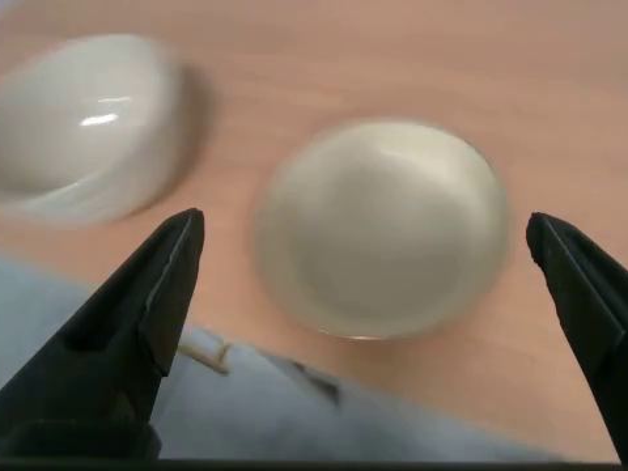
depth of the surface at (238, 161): 30.6cm.
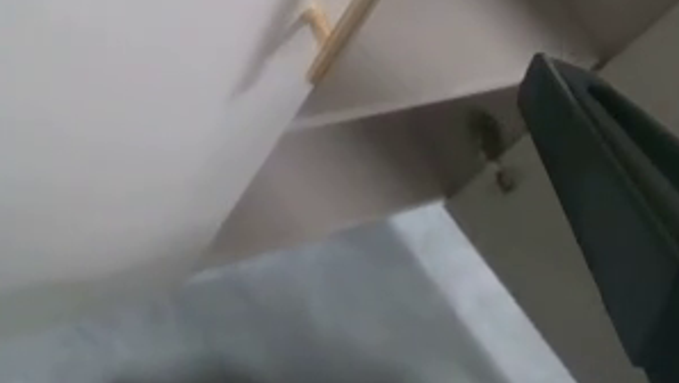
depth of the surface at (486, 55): 69.9cm.
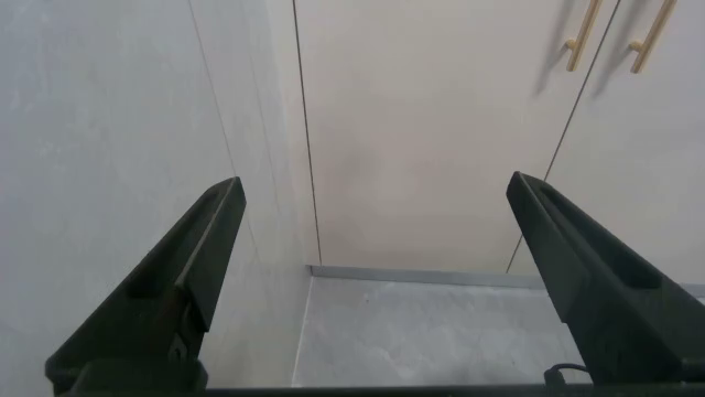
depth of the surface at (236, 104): 33.0cm.
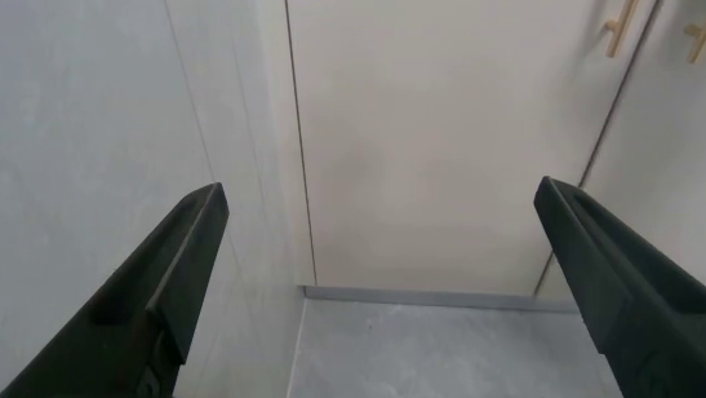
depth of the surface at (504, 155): 57.2cm.
